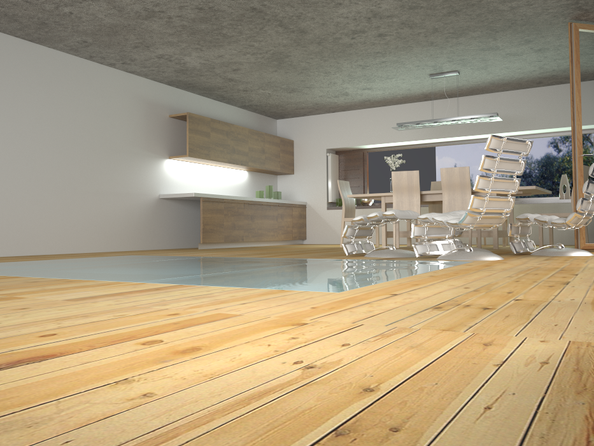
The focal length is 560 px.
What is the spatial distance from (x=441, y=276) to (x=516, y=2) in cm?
370

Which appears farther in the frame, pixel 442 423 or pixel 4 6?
pixel 4 6

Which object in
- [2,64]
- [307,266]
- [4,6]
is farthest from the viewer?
[2,64]

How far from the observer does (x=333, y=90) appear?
29.0 feet

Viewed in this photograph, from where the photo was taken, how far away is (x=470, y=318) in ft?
5.18

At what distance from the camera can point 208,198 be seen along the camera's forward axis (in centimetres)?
820

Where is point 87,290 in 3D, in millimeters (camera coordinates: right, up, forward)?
(-907, -290, 2453)

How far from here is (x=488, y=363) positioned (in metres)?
1.05

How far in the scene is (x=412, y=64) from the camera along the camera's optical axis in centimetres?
747

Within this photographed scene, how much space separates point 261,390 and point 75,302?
1.36m

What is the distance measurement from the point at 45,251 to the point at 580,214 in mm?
5697

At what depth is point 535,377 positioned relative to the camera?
944 mm

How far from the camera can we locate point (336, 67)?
7584 millimetres

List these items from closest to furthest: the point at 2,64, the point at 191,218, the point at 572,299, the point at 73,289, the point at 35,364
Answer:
the point at 35,364 → the point at 572,299 → the point at 73,289 → the point at 2,64 → the point at 191,218

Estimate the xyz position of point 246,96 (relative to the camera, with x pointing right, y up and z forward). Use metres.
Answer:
(-0.83, 2.06, 9.16)

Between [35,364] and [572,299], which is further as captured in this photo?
[572,299]

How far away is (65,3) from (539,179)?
734 centimetres

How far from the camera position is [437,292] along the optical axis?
88.4 inches

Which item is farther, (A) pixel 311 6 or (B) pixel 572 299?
(A) pixel 311 6

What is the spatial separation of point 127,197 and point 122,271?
14.0 feet

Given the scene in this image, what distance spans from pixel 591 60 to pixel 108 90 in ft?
19.1

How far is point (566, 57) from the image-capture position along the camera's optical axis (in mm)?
7197

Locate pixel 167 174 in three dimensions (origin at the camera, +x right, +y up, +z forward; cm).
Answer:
(-192, 73, 838)
